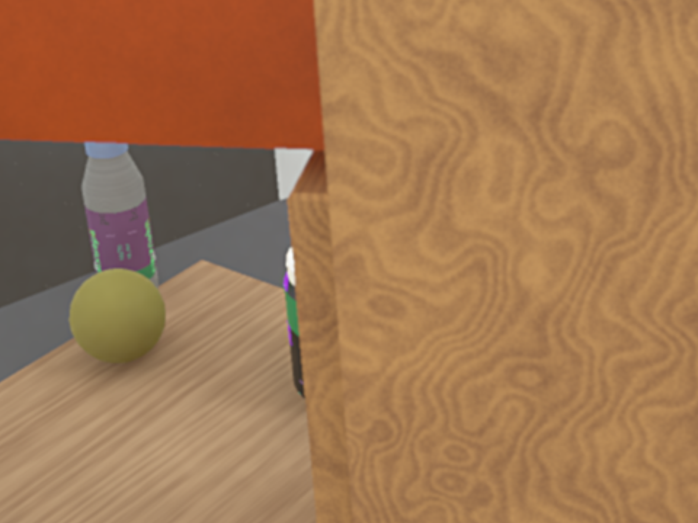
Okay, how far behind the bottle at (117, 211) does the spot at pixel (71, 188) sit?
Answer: by 190.1 cm
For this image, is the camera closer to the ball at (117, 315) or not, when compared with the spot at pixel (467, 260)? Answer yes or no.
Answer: No.
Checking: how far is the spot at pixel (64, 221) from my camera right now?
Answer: Maybe 275.7 cm.
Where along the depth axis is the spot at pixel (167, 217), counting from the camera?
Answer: I'd say 274.7 cm.
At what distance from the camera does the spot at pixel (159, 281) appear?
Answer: I'd estimate 106.1 cm.
